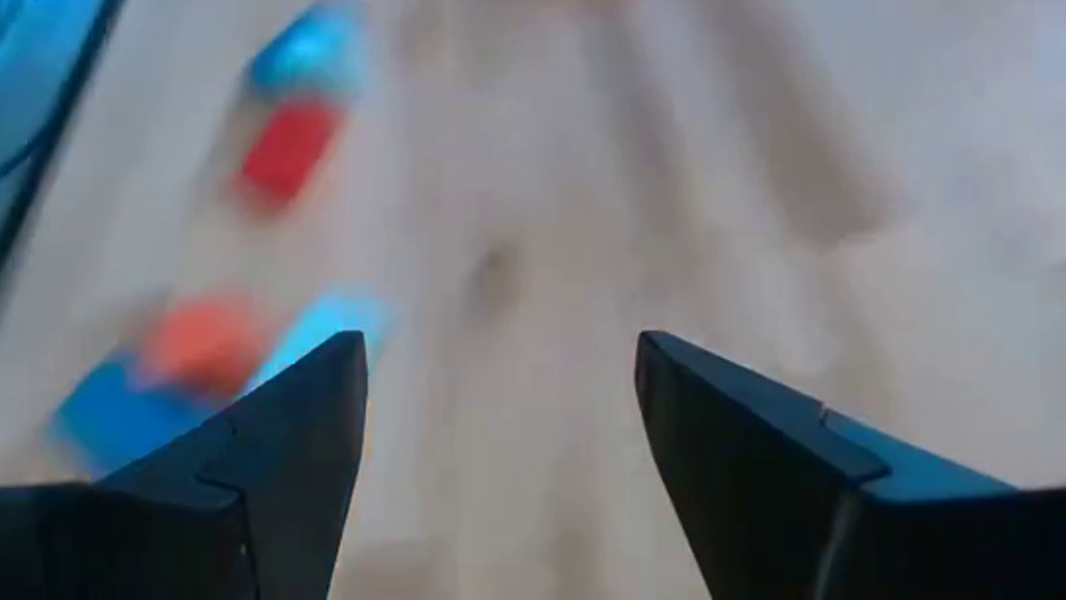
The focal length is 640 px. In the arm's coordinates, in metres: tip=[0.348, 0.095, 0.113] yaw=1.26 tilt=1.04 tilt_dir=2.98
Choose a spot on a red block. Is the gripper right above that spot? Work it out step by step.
Red block: pixel (303, 124)
Where the gripper would land: (573, 536)
Offset right in the image ≈ -0.112 m
Offset up in the image ≈ 0.198 m
Image right, in the arm's axes = (cos(yaw), sin(yaw)) = (cos(1.26), sin(1.26)) = (0.306, 0.952)
Image up, in the arm's axes = (-sin(yaw), cos(yaw)) = (-0.952, 0.306)
Move = offset right · image right + offset up · image up = -0.112 · (0.306, 0.952) + 0.198 · (-0.952, 0.306) = (-0.223, -0.046) m
Target = tip + move = (0.348, 0.095) + (-0.223, -0.046) = (0.125, 0.049) m
Distance to move = √((-0.223)² + (-0.046)²) = 0.228 m
Lined up (within 0.02 m)? 0.228 ≥ 0.02, so no
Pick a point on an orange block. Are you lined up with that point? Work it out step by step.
Orange block: pixel (207, 343)
Where the gripper would land: (573, 536)
Offset right in the image ≈ -0.129 m
Offset up in the image ≈ 0.069 m
Image right, in the arm's axes = (cos(yaw), sin(yaw)) = (cos(1.26), sin(1.26)) = (0.306, 0.952)
Image up, in the arm's axes = (-sin(yaw), cos(yaw)) = (-0.952, 0.306)
Move = offset right · image right + offset up · image up = -0.129 · (0.306, 0.952) + 0.069 · (-0.952, 0.306) = (-0.105, -0.102) m
Target = tip + move = (0.348, 0.095) + (-0.105, -0.102) = (0.243, -0.007) m
Distance to move = √((-0.105)² + (-0.102)²) = 0.146 m
Lined up (within 0.02 m)? 0.146 ≥ 0.02, so no
